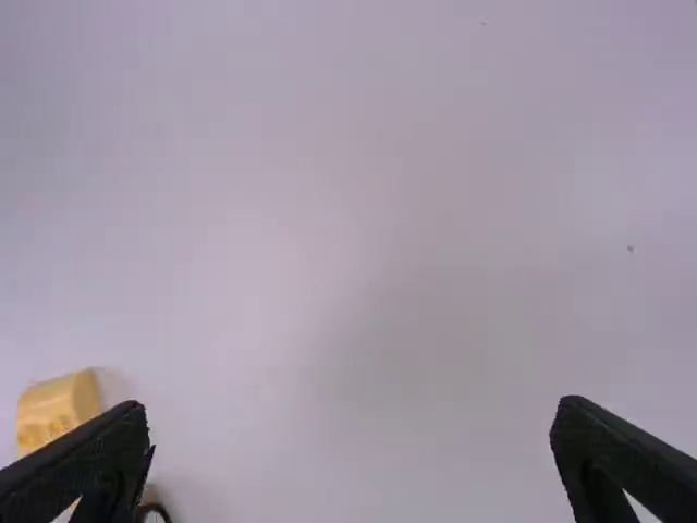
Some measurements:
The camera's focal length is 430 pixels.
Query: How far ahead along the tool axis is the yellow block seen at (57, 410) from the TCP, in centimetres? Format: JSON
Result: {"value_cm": 8.2}
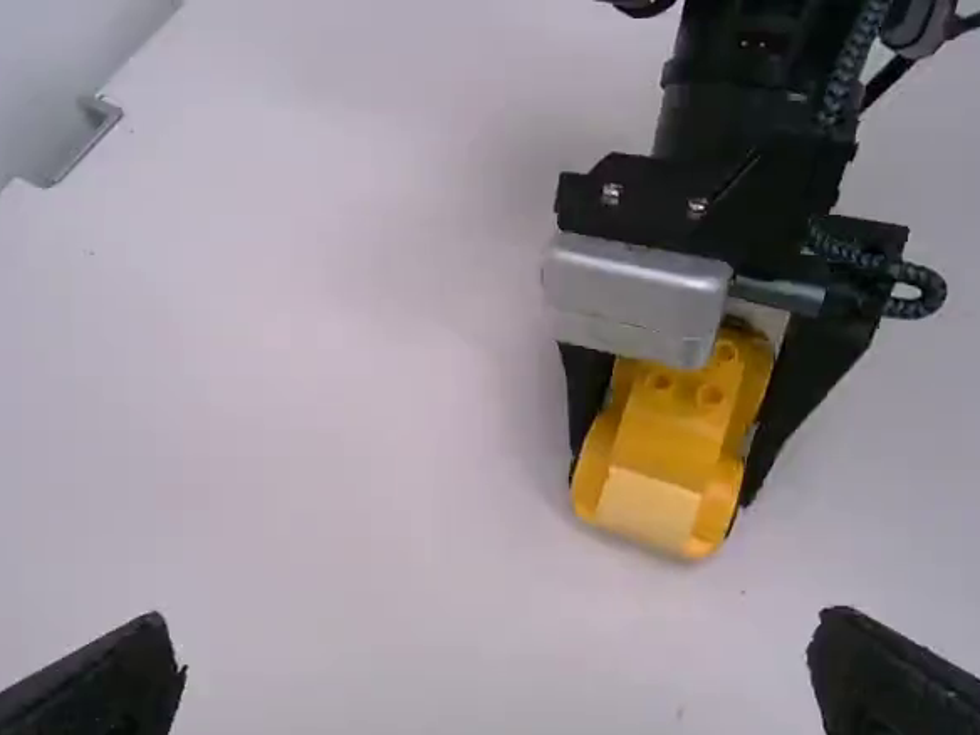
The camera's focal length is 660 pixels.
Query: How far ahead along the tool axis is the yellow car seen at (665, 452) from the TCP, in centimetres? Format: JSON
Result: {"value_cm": 12.1}
